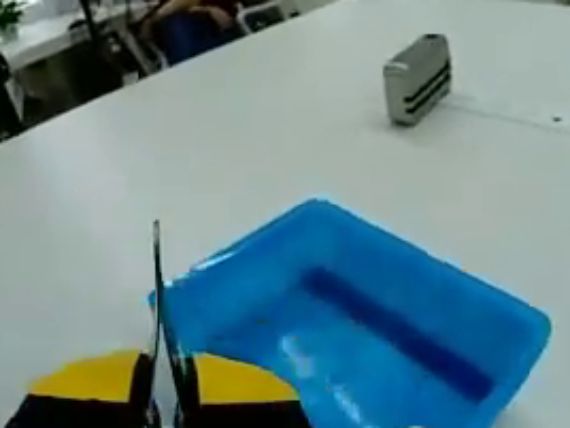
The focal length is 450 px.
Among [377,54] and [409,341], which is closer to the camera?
[409,341]

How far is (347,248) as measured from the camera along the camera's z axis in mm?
264

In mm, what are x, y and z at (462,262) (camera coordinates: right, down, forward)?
(120, 36, 284)

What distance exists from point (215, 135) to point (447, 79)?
27.8 cm

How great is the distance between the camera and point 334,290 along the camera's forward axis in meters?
0.28

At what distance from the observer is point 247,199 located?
0.39 meters

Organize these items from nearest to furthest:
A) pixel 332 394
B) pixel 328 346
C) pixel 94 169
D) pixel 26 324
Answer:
pixel 332 394 → pixel 328 346 → pixel 26 324 → pixel 94 169

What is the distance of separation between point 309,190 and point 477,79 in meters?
0.30

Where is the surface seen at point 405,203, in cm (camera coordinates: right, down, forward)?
(9.5, -0.6, 34.7)

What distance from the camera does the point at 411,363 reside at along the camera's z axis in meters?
0.23

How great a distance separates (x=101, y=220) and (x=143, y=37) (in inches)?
75.11

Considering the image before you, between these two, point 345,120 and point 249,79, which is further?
point 249,79

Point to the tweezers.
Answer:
(158, 307)

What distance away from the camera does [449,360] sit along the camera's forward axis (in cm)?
21.9

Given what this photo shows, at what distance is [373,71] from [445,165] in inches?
10.62

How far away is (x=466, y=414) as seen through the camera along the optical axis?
195 millimetres

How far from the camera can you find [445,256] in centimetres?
29.2

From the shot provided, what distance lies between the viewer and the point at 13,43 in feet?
6.78
